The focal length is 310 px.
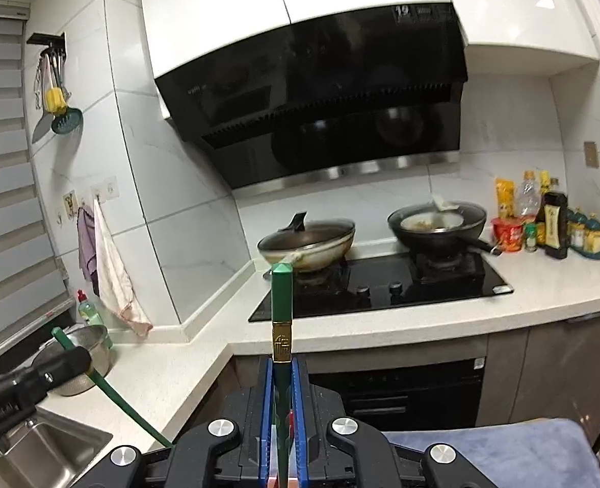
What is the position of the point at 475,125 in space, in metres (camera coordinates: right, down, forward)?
(0.682, -0.483, 1.037)

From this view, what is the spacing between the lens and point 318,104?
91.4 centimetres

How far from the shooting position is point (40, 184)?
2.725ft

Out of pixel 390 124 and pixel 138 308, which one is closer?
pixel 138 308

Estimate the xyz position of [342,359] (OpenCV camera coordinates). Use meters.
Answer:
(0.111, 0.288, 0.755)

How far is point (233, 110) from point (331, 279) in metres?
0.62

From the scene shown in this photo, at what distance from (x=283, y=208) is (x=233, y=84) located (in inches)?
22.81

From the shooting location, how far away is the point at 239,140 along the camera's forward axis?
3.502 ft

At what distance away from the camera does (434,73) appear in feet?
2.44

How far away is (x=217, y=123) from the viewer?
36.65 inches

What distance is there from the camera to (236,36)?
75.6cm

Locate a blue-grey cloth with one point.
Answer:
[537,476]

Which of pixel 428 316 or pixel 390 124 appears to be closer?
pixel 428 316

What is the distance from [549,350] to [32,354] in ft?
5.24

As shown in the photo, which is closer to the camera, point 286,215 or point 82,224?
point 82,224

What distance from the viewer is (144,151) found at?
2.620 ft

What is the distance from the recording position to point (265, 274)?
130.5 centimetres

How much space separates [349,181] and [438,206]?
433 millimetres
